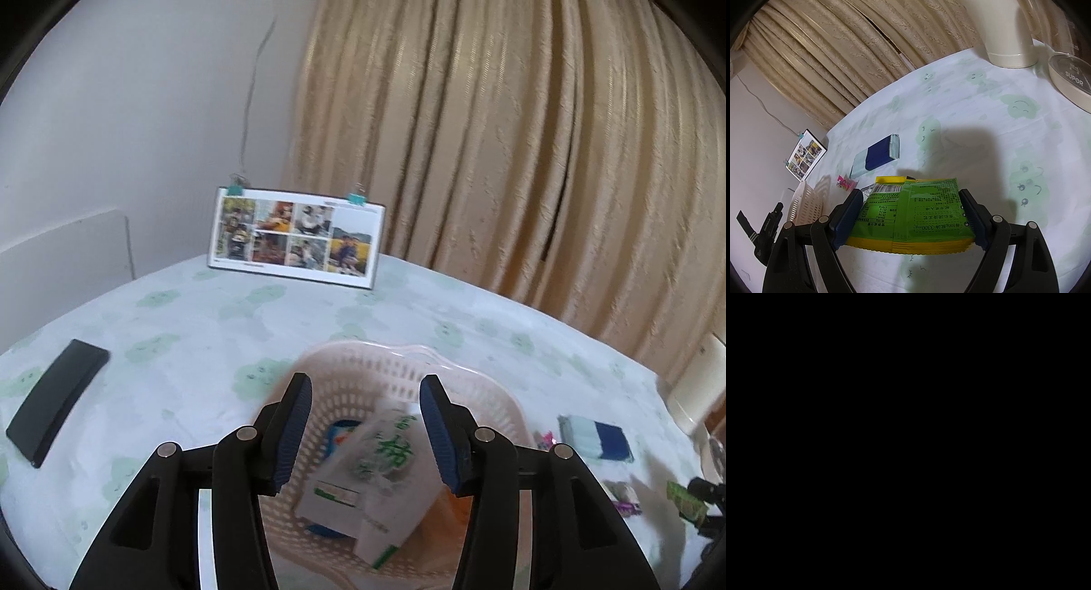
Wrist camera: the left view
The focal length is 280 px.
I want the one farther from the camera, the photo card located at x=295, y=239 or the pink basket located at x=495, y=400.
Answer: It's the photo card.
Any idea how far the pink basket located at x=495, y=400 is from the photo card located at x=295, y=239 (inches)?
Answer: Roughly 14.9 in.
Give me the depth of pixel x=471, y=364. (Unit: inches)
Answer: 13.1 in or so.
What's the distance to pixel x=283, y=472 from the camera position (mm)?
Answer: The depth is 69 mm.
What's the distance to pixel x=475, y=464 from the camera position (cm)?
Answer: Looks like 6.6 cm.
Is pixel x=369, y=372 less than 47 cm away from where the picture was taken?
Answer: yes
